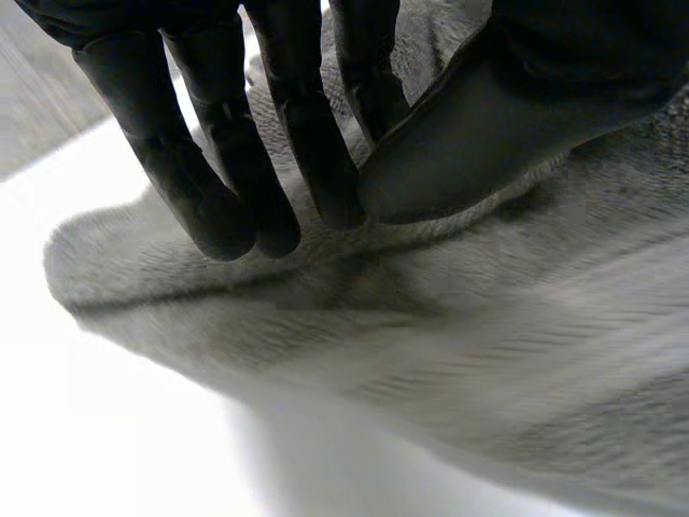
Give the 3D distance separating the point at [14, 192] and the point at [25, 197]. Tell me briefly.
As the crow flies, the point at [14, 192] to the point at [25, 197] is 5.4 cm.
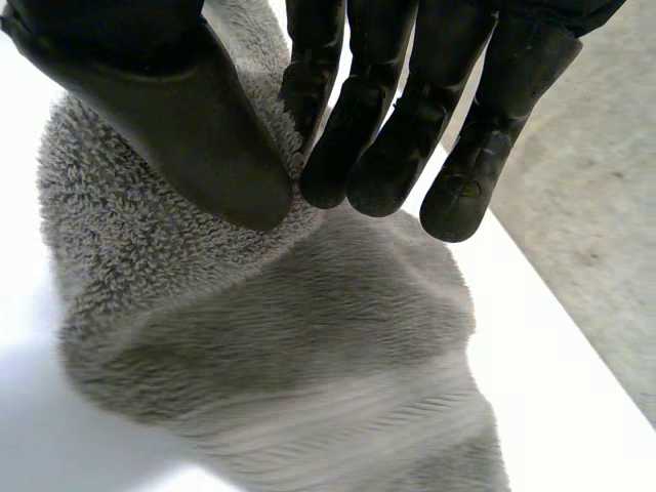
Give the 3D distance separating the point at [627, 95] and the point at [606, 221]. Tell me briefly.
As the crow flies, the point at [627, 95] to the point at [606, 221] is 17.6 cm.
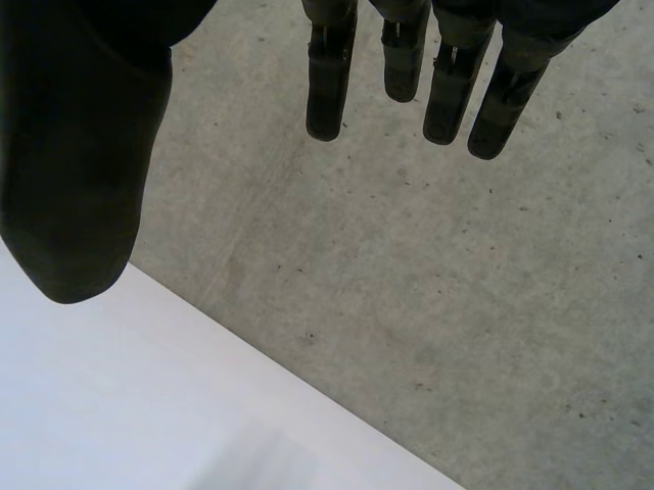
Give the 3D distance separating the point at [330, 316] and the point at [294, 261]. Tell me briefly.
As the crow flies, the point at [330, 316] to the point at [294, 261] is 11.5 cm.
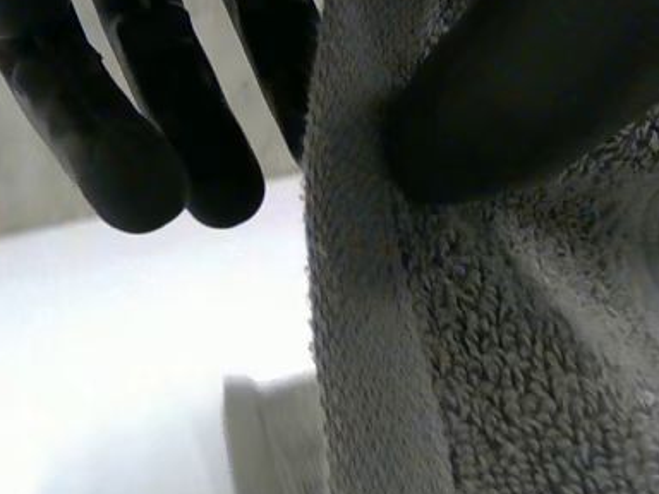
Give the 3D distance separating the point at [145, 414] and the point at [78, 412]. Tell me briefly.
As the crow flies, the point at [145, 414] to the point at [78, 412] is 3.8 cm.
